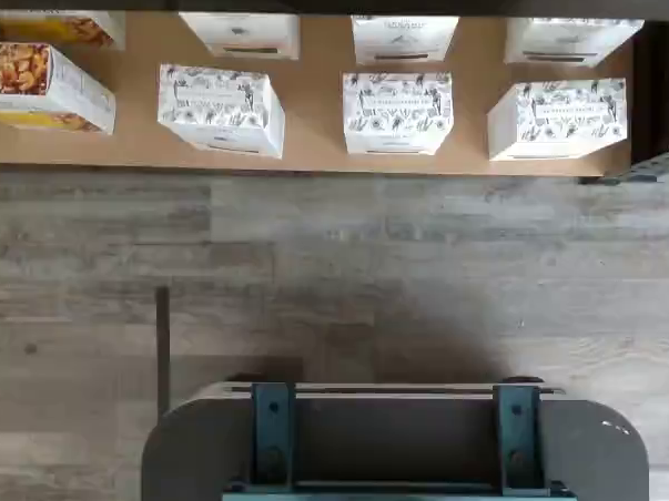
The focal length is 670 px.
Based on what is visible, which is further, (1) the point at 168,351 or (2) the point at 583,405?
(1) the point at 168,351

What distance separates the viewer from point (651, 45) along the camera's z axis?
2.845 feet

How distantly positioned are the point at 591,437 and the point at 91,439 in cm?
72.0

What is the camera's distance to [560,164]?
2.930ft

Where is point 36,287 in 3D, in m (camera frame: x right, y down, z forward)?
(-0.446, 0.056, 1.015)

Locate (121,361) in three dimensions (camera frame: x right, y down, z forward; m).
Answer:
(-0.319, 0.167, 1.010)

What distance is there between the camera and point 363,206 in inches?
38.84

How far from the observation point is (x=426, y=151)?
0.87 meters

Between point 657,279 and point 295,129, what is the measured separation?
22.18 inches

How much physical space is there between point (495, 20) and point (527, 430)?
536mm

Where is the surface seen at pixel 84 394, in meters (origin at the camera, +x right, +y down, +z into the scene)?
(-0.374, 0.216, 1.015)

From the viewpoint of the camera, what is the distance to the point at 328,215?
990 millimetres

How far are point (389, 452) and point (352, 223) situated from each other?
401 mm

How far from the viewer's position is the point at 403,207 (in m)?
0.98

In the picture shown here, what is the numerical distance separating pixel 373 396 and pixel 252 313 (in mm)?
365

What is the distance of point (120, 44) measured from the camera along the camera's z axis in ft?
3.01

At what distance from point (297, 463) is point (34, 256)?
0.57 m

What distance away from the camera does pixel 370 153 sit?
89.7cm

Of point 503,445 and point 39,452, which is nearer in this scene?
point 503,445

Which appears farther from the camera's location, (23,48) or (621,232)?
(621,232)

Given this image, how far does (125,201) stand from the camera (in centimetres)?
100.7
